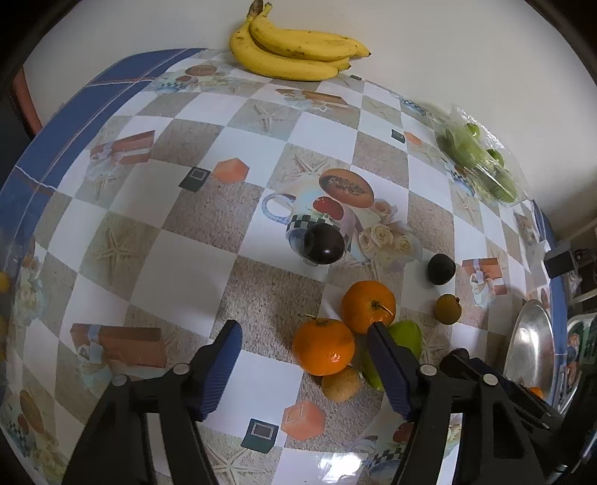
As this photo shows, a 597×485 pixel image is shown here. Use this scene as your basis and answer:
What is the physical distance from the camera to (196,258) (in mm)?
150

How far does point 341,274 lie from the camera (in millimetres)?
170

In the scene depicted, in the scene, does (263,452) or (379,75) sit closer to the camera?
(263,452)

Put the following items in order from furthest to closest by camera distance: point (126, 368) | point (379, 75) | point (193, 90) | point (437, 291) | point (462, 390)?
point (379, 75)
point (193, 90)
point (437, 291)
point (126, 368)
point (462, 390)

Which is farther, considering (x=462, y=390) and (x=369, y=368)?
(x=369, y=368)

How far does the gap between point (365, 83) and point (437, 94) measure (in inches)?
5.54

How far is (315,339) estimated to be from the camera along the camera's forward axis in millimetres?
120

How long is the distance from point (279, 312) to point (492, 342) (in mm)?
241

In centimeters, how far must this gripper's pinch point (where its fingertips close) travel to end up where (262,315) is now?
3.2

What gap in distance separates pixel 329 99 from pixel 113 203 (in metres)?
0.278

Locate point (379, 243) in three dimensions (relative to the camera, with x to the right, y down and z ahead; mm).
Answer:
(65, -16, 186)

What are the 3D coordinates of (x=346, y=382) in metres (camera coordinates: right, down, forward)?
(0.027, 0.073, 0.124)

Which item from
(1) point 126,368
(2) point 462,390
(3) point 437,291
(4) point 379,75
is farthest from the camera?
(4) point 379,75

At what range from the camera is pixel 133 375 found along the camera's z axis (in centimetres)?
11.2

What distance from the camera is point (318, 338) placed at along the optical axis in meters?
0.120

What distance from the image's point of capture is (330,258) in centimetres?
15.5

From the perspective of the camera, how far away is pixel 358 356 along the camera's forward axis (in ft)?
0.498

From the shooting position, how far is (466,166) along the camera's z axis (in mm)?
259

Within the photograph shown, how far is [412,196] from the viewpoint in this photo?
0.213 m

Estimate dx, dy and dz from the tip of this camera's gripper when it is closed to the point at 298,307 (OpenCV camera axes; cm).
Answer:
(-0.3, -0.4, 2.5)

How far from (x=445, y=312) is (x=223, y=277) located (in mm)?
176

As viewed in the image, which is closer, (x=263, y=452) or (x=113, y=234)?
(x=263, y=452)

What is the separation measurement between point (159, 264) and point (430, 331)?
8.79 inches

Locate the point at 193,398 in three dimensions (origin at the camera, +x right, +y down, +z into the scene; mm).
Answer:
(-38, 47, 63)

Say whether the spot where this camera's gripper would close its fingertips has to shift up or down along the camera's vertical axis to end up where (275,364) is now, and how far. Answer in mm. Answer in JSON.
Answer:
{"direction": "down", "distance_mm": 32}

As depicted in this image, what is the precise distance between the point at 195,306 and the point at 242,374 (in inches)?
2.14

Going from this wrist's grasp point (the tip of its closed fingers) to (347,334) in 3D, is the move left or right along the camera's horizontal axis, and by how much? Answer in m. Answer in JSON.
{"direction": "right", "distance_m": 0.026}
